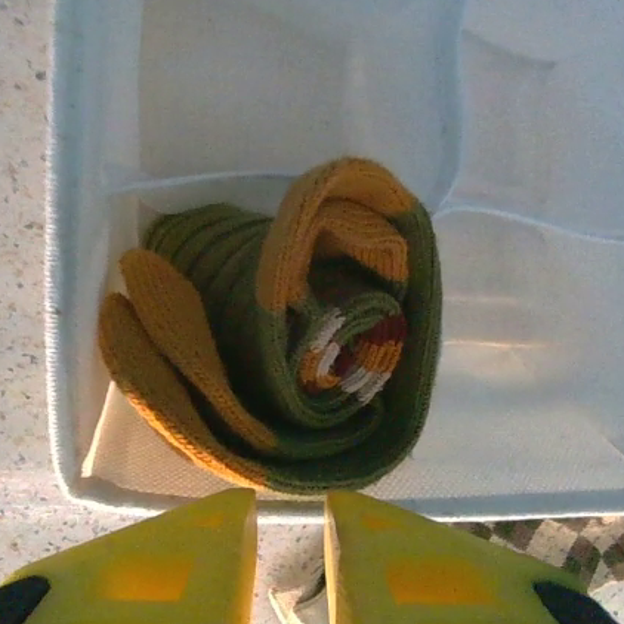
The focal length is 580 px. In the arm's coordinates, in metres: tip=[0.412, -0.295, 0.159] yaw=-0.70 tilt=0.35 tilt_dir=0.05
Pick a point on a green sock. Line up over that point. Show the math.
Green sock: at (283, 346)
Going straight down, the gripper lands at: (248, 425)
Offset right in the picture ≈ 0.010 m
Offset up in the picture ≈ 0.015 m
Picture right, in the arm's axes = (cos(yaw), sin(yaw)) = (cos(-0.70), sin(-0.70)) = (0.765, -0.644)
Picture up, in the arm's axes = (-sin(yaw), cos(yaw)) = (0.644, 0.765)
Move = offset right · picture right + offset up · picture up = 0.010 · (0.765, -0.644) + 0.015 · (0.644, 0.765) = (0.017, 0.005) m
New position = tip + move = (0.412, -0.295) + (0.017, 0.005) = (0.429, -0.290) m
Distance to move = √(0.017² + 0.005²) = 0.018 m
Lined up before moving (within 0.02 m)? 0.018 < 0.02, so yes
